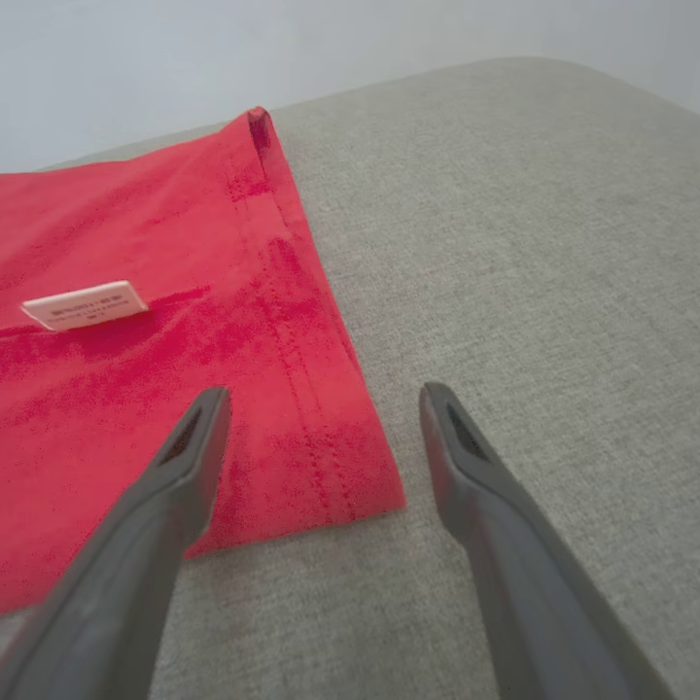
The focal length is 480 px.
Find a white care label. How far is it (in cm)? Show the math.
Pixel: (86, 303)
Edges: (33, 319), (139, 295)
Size in the image = √((139 − 33)² + (319 − 295)²) = 109 px
Real size ≈ 3.1 cm
Distance from the camera = focal length × real size ÷ size in the image = 480 × 3.1 ÷ 109 = 13.7 cm
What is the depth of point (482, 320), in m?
0.15
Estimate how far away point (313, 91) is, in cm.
46.2
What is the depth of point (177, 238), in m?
0.19
